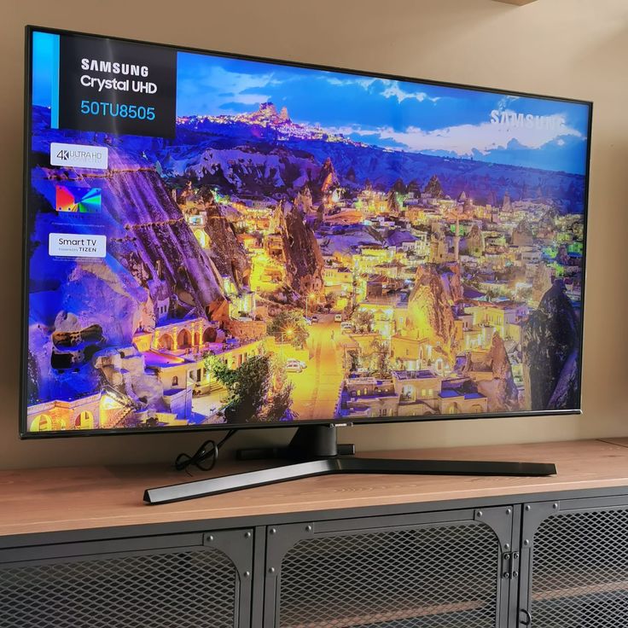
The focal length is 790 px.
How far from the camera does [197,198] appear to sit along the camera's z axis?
1.97 metres

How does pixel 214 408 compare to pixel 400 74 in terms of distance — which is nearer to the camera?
pixel 214 408

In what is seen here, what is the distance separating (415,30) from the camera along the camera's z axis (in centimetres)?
252

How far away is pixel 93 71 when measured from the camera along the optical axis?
184cm

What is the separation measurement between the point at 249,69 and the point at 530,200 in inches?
36.8

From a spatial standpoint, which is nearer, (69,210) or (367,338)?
(69,210)

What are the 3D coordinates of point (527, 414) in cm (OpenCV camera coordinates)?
(65, 30, 240)

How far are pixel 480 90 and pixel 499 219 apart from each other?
1.25ft

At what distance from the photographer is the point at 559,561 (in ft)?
7.23

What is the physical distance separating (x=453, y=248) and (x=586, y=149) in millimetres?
585

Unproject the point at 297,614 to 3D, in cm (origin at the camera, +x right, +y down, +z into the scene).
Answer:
(-4, 72, 191)

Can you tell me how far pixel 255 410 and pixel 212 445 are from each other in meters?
0.26

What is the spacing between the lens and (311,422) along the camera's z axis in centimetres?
214

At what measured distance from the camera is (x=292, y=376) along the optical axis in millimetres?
2105

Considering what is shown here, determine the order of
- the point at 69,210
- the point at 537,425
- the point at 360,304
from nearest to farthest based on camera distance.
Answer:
the point at 69,210, the point at 360,304, the point at 537,425

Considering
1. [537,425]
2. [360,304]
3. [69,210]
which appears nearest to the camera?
[69,210]

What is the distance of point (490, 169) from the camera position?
7.63 feet

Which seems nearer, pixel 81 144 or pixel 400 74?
pixel 81 144

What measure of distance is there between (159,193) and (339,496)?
853mm

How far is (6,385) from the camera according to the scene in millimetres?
2068

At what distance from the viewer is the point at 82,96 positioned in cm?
183

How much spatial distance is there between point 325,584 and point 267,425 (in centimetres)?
42

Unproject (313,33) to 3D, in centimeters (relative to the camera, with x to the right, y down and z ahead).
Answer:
(0, -84, 238)
